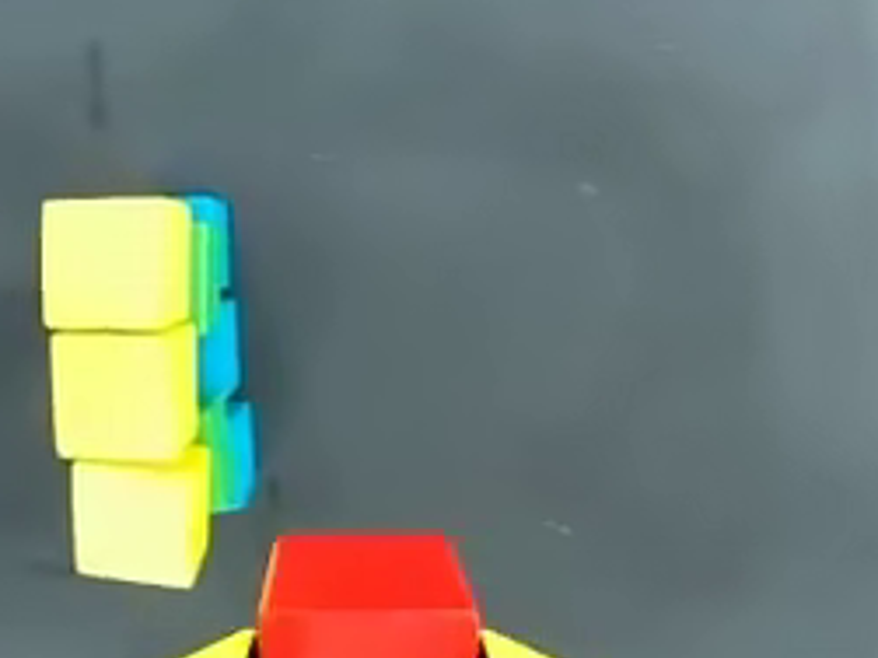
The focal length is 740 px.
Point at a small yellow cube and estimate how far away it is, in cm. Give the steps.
Pixel: (127, 390)
Endpoints: (124, 334), (124, 460)
Span in pixels = 460 - 334 = 126 px
Actual span ≈ 3.0 cm
Depth = focal length · actual span / span in pixels = 740 · 3.0 / 126 = 17.6 cm
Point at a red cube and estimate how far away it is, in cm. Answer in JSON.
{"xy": [369, 628], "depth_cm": 9.4}
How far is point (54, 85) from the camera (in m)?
0.235
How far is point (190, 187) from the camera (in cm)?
24.4
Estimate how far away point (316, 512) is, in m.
0.265
